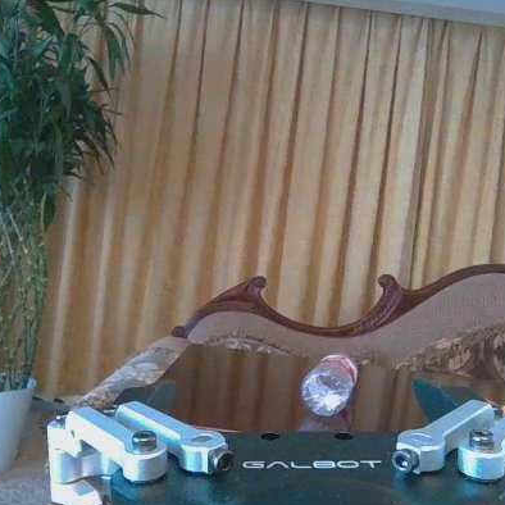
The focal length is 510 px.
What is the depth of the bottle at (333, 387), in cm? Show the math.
Real size ≈ 6.2 cm
Endpoints: (313, 369), (348, 401)
Size in pixels = √((348 - 313)² + (401 - 369)²) = 47 px
Distance = focal length × real size / size in pixels = 510 × 6.2 / 47 = 67.3 cm
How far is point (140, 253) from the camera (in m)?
2.740
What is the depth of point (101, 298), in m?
2.709
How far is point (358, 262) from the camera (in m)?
2.699
